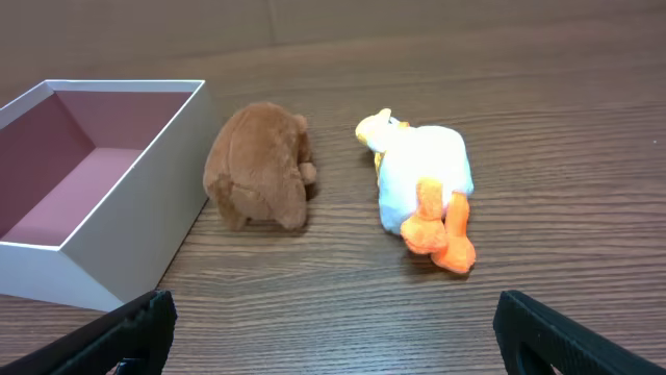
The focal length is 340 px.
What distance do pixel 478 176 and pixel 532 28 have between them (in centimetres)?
37.1

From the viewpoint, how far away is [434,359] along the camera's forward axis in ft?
0.698

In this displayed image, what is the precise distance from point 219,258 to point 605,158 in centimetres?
36.9

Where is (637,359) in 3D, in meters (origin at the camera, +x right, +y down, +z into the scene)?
(0.052, 0.030, 0.057)

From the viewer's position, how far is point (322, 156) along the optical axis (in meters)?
0.364

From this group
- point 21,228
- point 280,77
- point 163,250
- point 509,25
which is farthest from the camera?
point 509,25

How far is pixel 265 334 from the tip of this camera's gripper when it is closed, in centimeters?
16.3

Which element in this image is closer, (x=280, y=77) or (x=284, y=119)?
(x=284, y=119)

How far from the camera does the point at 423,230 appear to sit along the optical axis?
0.236 metres

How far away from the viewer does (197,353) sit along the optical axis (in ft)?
0.756

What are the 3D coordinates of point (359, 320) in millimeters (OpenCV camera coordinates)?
(21, 94, 235)

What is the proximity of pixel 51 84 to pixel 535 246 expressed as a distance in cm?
48.5

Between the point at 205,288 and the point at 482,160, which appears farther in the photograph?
the point at 482,160

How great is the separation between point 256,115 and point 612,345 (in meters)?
0.263

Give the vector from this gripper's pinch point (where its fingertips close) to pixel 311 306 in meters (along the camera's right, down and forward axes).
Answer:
(-0.013, 0.053, 0.152)

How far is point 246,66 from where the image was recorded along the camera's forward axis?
541 mm

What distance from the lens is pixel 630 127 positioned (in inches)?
13.66

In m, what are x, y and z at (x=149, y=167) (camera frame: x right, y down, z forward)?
(-0.135, -0.014, 0.251)

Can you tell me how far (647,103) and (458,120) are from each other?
0.207 metres

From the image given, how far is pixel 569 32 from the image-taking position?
0.512 metres

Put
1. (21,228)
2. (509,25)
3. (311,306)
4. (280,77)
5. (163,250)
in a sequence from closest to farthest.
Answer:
1. (311,306)
2. (163,250)
3. (21,228)
4. (280,77)
5. (509,25)

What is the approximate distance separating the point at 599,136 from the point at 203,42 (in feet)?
1.957

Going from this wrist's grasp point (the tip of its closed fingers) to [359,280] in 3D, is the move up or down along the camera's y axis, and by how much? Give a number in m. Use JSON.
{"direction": "down", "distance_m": 0.037}

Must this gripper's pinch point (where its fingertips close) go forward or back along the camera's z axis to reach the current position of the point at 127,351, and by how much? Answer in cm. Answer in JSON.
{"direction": "back", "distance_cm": 1.8}

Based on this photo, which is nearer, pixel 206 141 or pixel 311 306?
pixel 311 306

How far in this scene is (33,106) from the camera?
349mm

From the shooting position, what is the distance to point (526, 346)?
0.079 meters
